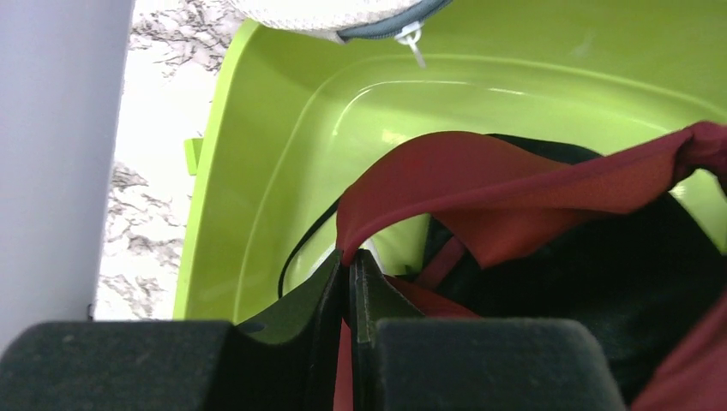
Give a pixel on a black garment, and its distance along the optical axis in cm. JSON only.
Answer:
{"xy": [600, 283], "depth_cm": 16.9}

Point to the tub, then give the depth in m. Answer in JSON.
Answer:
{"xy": [258, 171], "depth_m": 0.214}

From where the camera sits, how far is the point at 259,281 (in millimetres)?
240

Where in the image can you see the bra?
(514,180)

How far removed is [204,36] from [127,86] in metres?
0.08

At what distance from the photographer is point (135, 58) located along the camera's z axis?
29.4 cm

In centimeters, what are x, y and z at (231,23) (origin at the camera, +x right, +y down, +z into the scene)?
(-9.8, -13.5, 26.6)

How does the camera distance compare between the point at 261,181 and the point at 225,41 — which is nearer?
the point at 261,181

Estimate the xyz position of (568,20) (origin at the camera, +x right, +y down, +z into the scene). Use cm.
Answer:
(8.4, -7.9, 15.3)

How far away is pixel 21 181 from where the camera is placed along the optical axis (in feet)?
0.93

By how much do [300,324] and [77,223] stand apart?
35.5 cm

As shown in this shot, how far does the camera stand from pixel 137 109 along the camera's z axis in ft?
0.97

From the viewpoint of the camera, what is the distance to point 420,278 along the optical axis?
209 millimetres

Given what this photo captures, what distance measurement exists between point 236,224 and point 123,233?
16.5 centimetres

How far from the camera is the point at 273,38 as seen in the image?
17.9 cm

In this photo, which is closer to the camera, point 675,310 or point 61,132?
point 675,310

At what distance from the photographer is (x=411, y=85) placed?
0.730 ft

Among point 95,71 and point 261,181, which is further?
point 95,71

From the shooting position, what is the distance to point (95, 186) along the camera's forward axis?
1.097ft

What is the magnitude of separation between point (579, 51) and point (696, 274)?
0.11 meters
